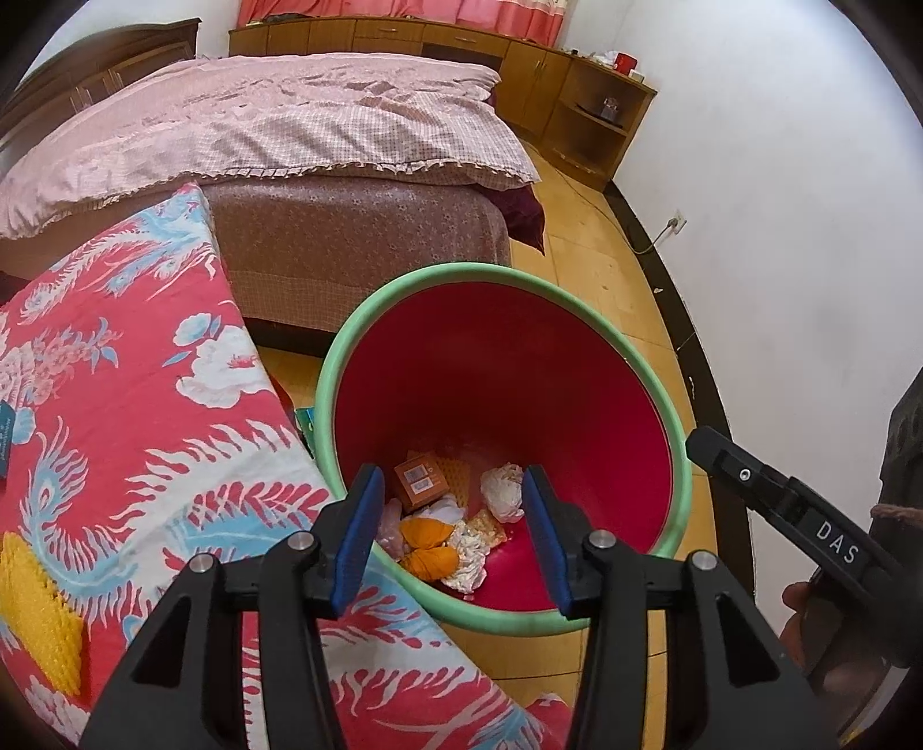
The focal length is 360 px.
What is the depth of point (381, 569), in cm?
12.1
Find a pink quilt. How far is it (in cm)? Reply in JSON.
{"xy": [158, 449], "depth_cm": 12.0}
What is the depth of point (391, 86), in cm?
66.0
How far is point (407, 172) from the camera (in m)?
0.457
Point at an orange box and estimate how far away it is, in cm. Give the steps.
Position in the image: (421, 480)
Opposite edges: (408, 460), (429, 503)
Span in the image = √((429 − 408)² + (503 − 460)²) = 48 px
Actual span ≈ 4.9 cm
Distance = focal length × actual span / span in the image = 360 × 4.9 / 48 = 36.8 cm
